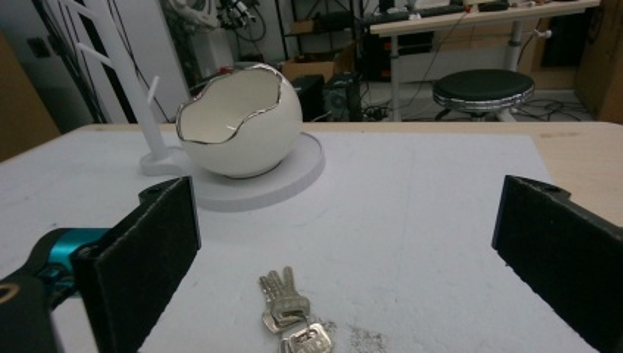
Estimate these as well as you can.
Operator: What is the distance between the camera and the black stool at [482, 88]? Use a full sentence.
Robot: The black stool at [482, 88] sits 101cm from the camera.
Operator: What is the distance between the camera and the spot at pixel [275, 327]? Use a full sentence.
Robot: The spot at pixel [275, 327] sits 20cm from the camera.
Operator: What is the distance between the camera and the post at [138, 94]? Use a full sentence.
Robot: The post at [138, 94] sits 39cm from the camera.
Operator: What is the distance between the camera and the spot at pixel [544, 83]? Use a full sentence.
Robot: The spot at pixel [544, 83] sits 216cm from the camera.
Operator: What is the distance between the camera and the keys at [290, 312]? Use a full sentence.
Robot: The keys at [290, 312] sits 21cm from the camera.
